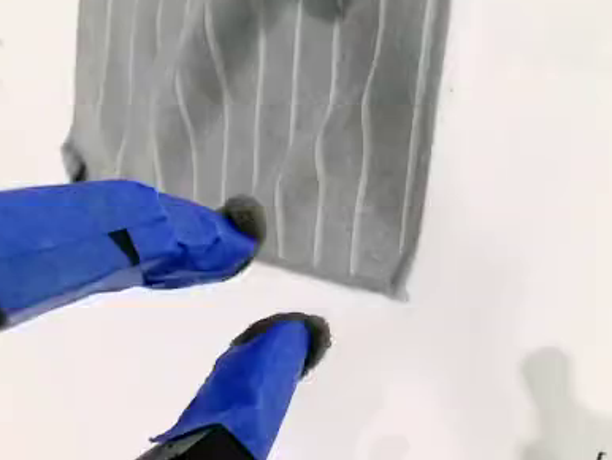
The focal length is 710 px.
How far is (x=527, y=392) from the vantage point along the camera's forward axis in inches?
10.71

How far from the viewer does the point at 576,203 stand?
0.257 m

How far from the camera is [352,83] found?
1.000ft

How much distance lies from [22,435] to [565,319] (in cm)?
34.9

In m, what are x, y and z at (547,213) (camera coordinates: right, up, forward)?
(0.090, 0.006, 0.263)

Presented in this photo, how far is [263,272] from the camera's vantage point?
33.3cm

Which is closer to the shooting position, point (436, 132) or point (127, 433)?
point (436, 132)

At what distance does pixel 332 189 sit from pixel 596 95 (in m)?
0.115

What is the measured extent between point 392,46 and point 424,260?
0.088m

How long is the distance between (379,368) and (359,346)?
0.013m

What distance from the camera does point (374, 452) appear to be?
1.007 feet

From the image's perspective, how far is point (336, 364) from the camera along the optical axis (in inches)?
12.31

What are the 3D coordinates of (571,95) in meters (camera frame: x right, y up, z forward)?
(0.096, 0.048, 0.255)

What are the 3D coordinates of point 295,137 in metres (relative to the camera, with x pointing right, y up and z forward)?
(-0.005, 0.042, 0.325)

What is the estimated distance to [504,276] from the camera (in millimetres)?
274

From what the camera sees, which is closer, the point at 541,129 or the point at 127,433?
the point at 541,129

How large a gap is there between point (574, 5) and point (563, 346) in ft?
0.405

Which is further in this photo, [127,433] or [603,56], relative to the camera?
[127,433]

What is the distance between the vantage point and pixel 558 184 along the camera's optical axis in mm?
260

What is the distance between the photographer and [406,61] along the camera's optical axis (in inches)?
11.32

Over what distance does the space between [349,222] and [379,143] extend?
0.120 ft
